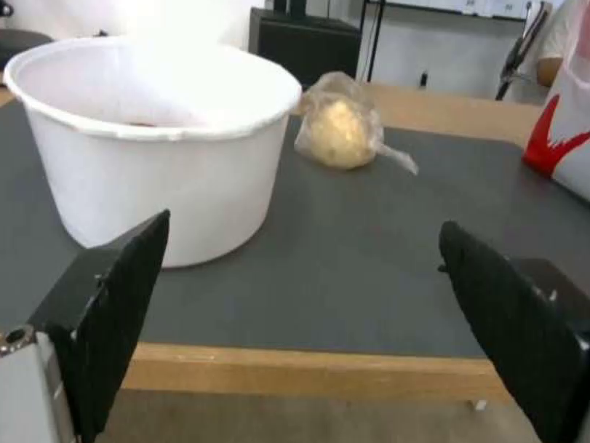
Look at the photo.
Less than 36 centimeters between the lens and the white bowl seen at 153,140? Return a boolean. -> True
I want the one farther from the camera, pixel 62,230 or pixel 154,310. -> Pixel 62,230 is deeper.
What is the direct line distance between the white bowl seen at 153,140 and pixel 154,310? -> 9.1 centimeters
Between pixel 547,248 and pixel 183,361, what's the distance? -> Looks like 37.5 centimeters.
